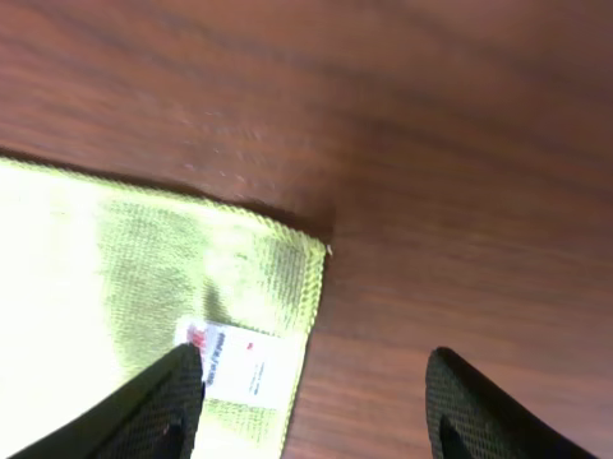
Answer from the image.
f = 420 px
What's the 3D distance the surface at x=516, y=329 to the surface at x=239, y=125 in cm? Close to 11.5 cm.
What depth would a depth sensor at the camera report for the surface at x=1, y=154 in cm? Close to 13.2 cm.
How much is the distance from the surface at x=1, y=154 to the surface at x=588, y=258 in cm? It's about 19.4 cm.
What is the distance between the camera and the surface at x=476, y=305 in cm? The surface at x=476, y=305 sits about 13.8 cm away.
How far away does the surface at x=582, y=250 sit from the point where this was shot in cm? Depth: 13.6 cm.
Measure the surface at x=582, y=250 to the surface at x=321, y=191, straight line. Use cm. Best guess: 9.0 cm.
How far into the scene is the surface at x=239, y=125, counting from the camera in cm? 13.1 cm or so.
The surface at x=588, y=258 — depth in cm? Depth: 13.7 cm.
